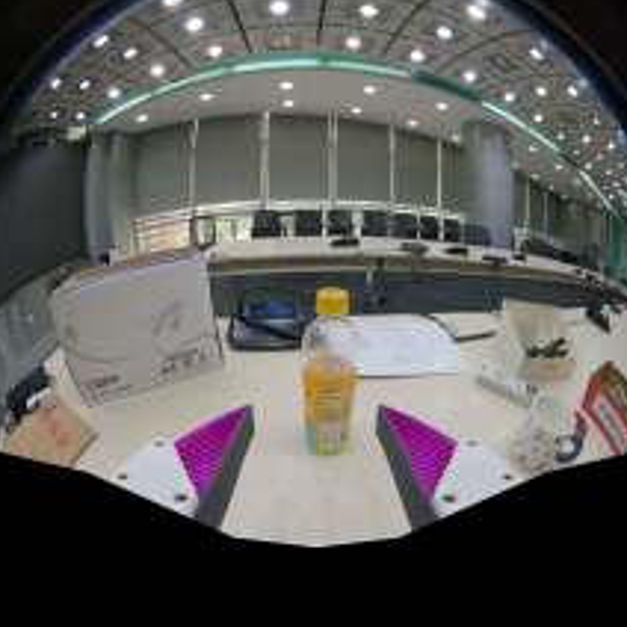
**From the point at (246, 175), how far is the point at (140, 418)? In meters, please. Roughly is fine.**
4.97 meters

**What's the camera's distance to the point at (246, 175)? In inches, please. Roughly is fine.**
170 inches

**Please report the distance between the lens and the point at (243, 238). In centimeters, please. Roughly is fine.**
478 centimeters

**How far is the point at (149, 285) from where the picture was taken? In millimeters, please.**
345 millimeters

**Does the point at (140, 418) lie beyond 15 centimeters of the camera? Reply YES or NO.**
YES

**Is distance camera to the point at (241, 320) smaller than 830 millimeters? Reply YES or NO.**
YES

